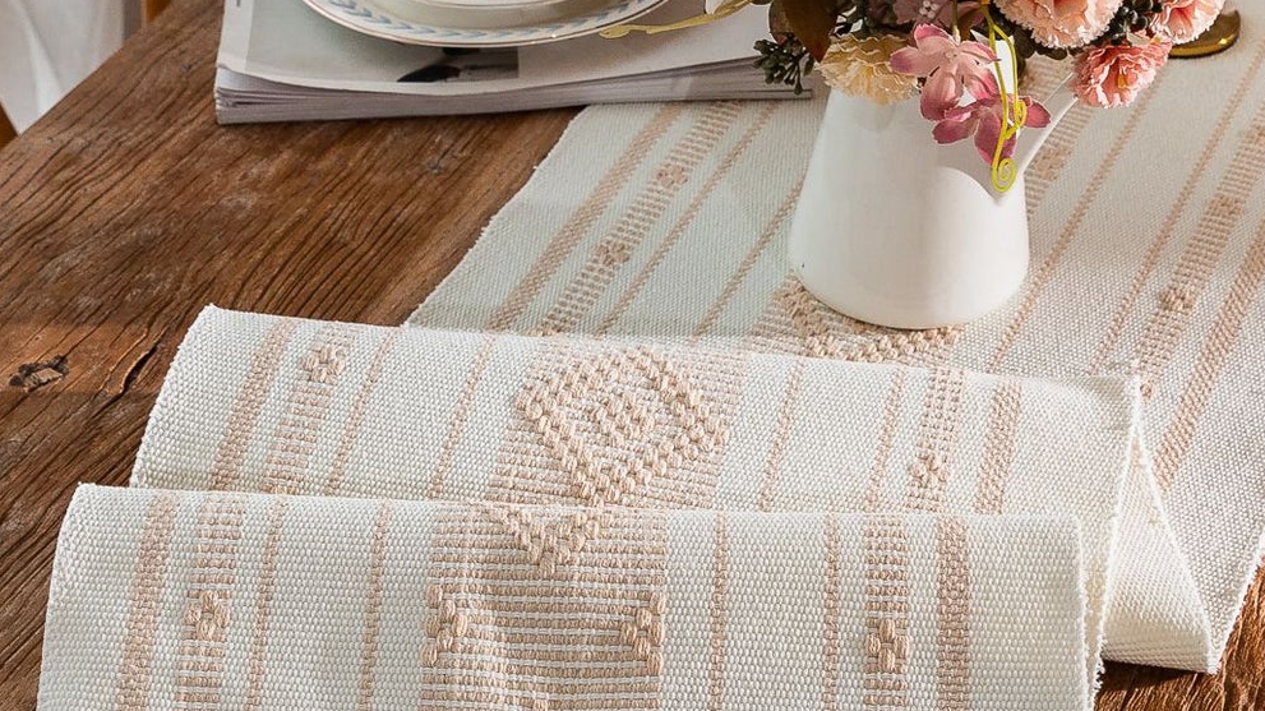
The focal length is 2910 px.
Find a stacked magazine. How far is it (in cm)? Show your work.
Pixel: (448, 79)
Endpoints: (226, 29), (785, 91)
Apparent size = sqrt((785 - 226)^2 + (91 - 29)^2) = 562 px
Actual size ≈ 24.4 cm
Depth = focal length * actual size / apparent size = 2910 * 24.4 / 562 = 126.3 cm
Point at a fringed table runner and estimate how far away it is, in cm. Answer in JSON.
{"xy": [710, 591], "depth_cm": 96.1}
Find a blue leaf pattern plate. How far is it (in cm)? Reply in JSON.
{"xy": [442, 8], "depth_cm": 125.5}
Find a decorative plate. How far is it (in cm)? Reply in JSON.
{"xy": [434, 26], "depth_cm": 126.4}
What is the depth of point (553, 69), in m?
1.26
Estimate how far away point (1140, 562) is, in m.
1.00
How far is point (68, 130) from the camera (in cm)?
125.0
